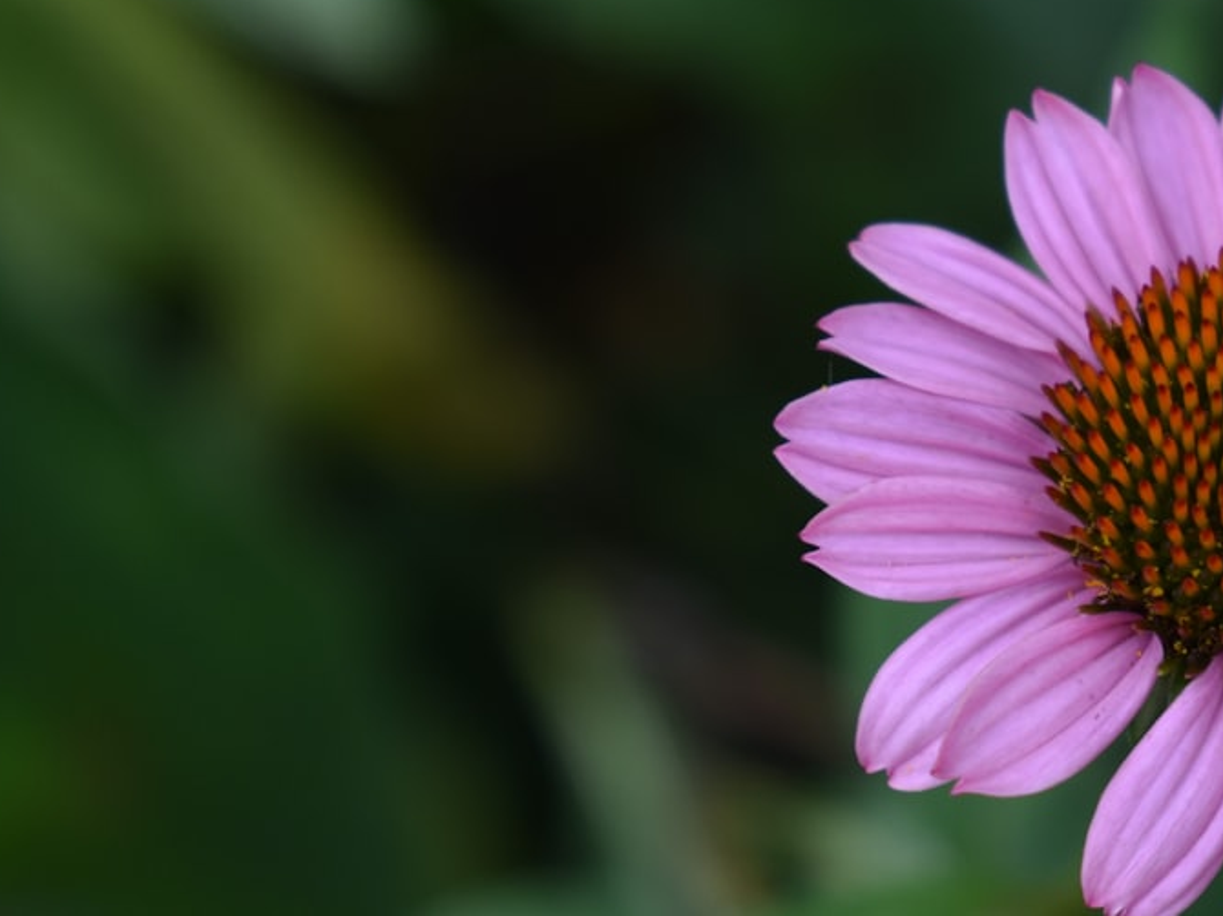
From this vantage point, how far off is the point at (1150, 639)?
=> 0.227 m
Can you tell how far the flower petal @ (935, 539) is from the camera?
=> 0.222 m
Estimate depth: the pink petal @ (900, 438).
=> 0.229 m
depth from camera for the point at (1160, 99)
=> 0.243 m
depth from camera for the point at (926, 252)
=> 0.235 m
